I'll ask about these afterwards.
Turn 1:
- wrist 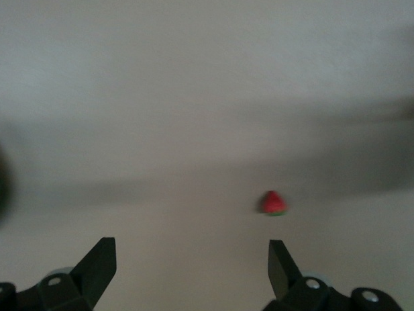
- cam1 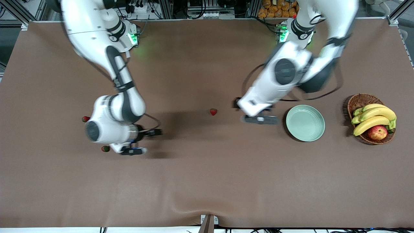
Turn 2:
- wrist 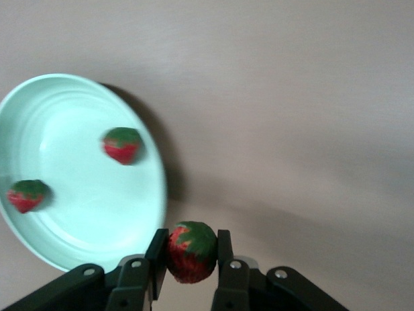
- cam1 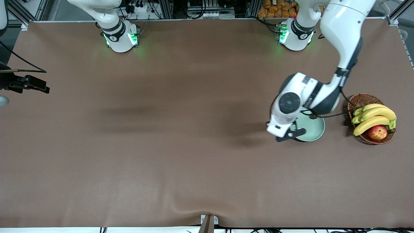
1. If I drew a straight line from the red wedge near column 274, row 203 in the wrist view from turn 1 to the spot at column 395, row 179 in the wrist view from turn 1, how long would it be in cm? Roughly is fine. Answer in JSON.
{"estimate_cm": 20}
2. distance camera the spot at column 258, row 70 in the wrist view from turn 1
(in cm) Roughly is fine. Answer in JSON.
{"estimate_cm": 35}
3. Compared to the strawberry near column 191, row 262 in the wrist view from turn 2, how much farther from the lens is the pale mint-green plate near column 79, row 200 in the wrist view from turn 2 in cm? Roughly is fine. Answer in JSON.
{"estimate_cm": 14}
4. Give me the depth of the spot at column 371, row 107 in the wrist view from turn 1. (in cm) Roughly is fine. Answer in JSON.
{"estimate_cm": 37}
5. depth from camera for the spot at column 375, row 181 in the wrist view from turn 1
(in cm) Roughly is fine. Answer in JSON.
{"estimate_cm": 40}
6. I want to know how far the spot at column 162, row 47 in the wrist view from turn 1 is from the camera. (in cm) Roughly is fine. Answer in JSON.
{"estimate_cm": 33}
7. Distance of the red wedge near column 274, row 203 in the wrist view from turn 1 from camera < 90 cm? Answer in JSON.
{"estimate": true}
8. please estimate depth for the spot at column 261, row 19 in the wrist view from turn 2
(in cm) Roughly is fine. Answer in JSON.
{"estimate_cm": 20}
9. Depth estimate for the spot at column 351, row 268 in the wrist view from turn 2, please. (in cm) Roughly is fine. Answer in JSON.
{"estimate_cm": 21}
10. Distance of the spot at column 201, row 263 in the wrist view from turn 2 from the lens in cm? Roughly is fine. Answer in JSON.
{"estimate_cm": 13}
